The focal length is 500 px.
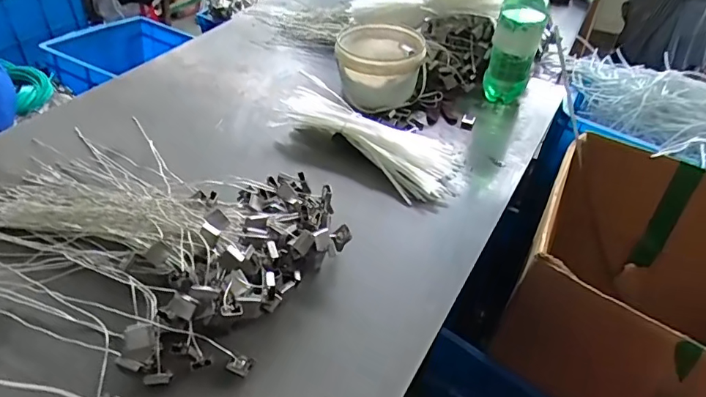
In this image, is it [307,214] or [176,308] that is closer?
[176,308]

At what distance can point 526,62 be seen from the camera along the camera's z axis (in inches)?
50.24

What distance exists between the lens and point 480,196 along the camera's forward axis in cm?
97.9

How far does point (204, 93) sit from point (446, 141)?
0.66 metres

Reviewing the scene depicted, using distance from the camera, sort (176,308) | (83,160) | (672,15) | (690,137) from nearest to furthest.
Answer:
(176,308) < (83,160) < (690,137) < (672,15)

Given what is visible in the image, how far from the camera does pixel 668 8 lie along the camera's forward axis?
152.5 cm

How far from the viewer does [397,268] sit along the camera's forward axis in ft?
2.69

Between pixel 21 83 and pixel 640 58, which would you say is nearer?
pixel 21 83

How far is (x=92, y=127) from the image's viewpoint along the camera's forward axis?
1154mm

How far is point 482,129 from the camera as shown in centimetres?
120.4

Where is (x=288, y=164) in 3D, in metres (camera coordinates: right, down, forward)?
(-0.142, -0.075, 1.095)

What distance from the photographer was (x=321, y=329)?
0.74 m

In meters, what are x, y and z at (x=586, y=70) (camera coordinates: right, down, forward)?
(0.698, -0.382, 1.491)

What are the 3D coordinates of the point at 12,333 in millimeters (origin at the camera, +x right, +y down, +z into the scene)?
(-485, 193, 711)

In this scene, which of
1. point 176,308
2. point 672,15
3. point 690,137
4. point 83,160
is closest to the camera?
point 176,308

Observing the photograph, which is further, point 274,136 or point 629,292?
point 629,292

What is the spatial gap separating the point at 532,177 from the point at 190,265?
1047 millimetres

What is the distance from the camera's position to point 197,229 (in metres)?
0.72

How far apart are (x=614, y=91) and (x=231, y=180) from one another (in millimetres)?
1117

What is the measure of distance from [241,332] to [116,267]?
0.747ft

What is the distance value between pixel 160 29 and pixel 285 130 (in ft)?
4.12

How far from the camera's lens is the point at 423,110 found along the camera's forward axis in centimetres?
123.4

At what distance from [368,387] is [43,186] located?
723 millimetres
